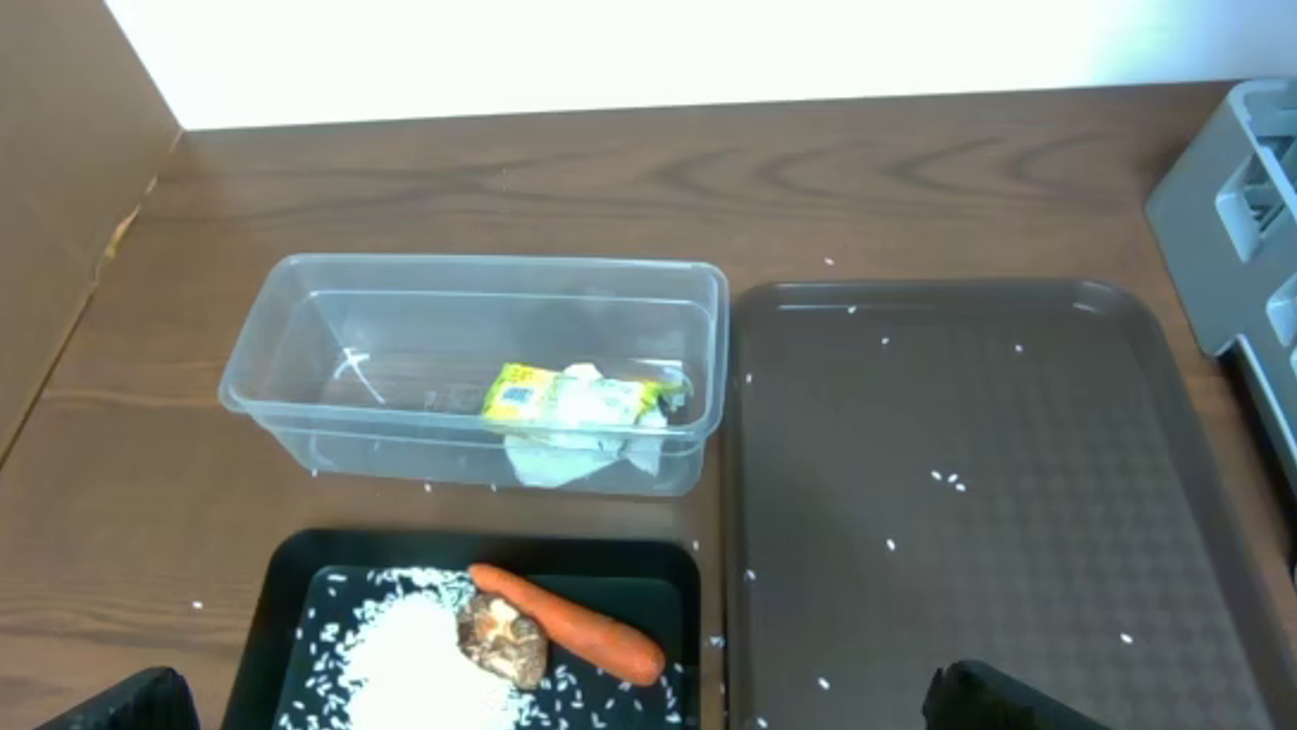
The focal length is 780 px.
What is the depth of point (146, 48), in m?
0.752
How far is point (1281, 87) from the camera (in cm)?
52.3
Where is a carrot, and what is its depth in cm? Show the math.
Location: (587, 633)
Edge pixels: (473, 576), (661, 670)
Apparent size = sqrt((661 - 473)^2 + (670 - 576)^2) = 210 px
Actual size: about 13.0 cm
Distance from the camera = focal length * actual size / apparent size = 780 * 13.0 / 210 = 48.3 cm
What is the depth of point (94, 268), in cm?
71.3
